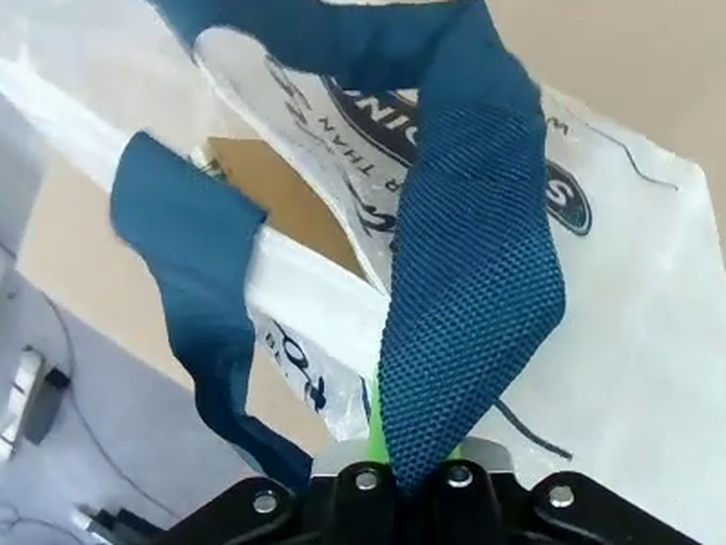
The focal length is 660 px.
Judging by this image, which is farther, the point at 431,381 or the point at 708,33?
the point at 708,33

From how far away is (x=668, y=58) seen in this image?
45.8 cm

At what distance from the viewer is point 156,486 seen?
186.8 centimetres

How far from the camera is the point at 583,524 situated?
0.098 meters

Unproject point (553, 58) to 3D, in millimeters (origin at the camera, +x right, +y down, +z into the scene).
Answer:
(144, -165, 471)

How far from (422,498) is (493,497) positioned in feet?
0.050

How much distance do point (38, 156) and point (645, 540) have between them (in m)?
1.699

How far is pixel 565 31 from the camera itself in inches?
18.19

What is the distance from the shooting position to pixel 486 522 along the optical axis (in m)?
0.100

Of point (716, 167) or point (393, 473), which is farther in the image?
point (716, 167)

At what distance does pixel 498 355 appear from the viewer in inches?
4.94

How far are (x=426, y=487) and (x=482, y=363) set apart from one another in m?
0.026

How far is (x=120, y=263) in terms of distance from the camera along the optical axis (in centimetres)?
58.6

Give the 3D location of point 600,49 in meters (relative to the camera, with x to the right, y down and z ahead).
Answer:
(0.181, -0.173, 0.464)

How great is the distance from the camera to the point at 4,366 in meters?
1.778

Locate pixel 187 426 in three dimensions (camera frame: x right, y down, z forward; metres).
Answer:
(-0.494, 0.426, 1.756)

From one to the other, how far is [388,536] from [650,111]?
47.1cm

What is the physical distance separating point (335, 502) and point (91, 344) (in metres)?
1.762

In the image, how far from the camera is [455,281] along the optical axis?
0.130 m

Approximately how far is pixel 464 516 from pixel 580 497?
2.1 cm
